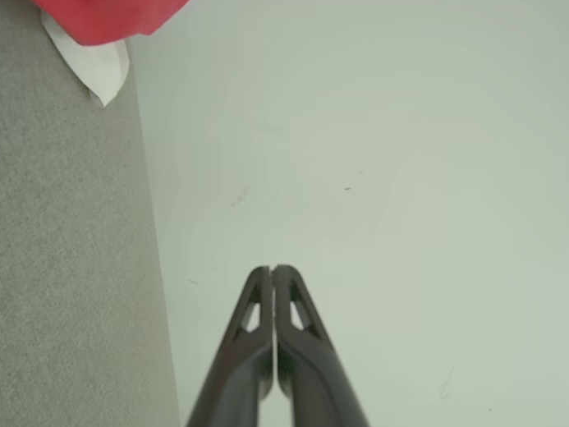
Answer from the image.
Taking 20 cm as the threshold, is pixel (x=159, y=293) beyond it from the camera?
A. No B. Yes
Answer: B
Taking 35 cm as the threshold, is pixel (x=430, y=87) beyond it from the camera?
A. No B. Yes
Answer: B
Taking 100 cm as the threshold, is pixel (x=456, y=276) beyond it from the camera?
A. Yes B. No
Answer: B
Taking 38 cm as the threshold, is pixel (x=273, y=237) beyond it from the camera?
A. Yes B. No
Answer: A
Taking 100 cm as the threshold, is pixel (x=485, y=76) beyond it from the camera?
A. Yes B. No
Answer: B
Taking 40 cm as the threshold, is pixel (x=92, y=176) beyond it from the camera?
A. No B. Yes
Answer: A
